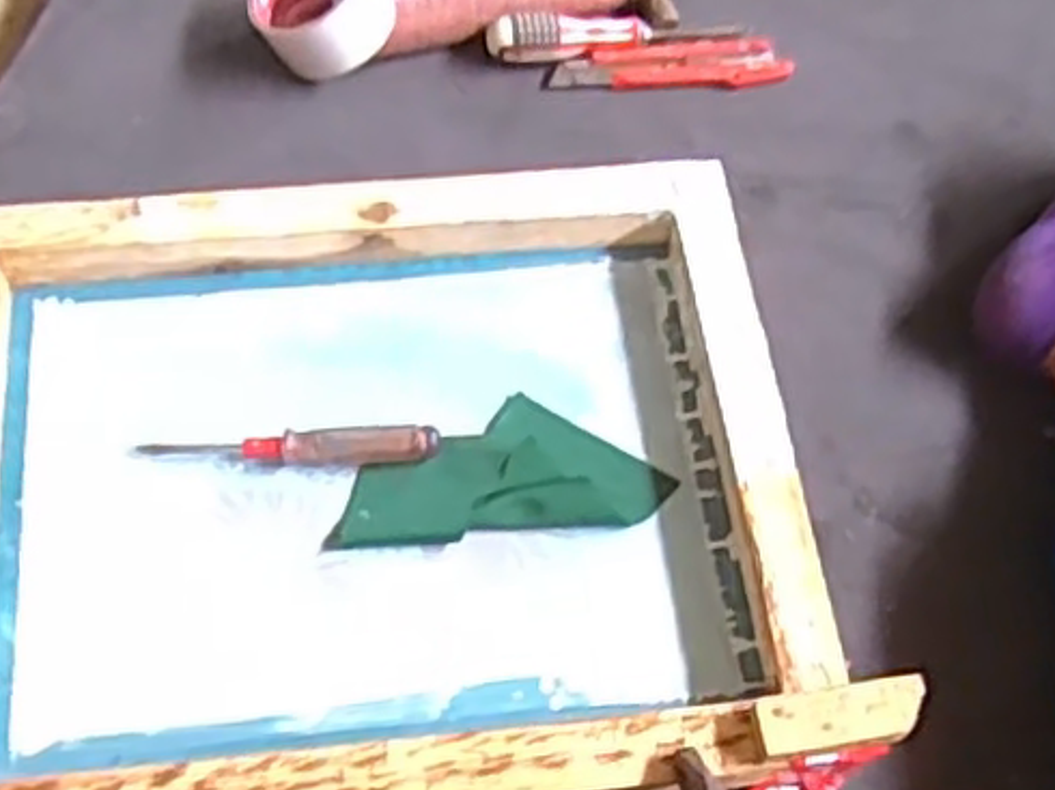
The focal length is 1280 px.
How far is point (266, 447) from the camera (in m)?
0.729
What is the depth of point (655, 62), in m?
0.876
